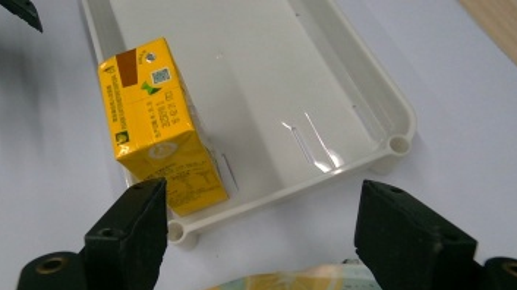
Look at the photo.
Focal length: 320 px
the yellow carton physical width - 4.1 centimetres
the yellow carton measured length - 11.4 centimetres
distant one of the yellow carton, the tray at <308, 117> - the tray
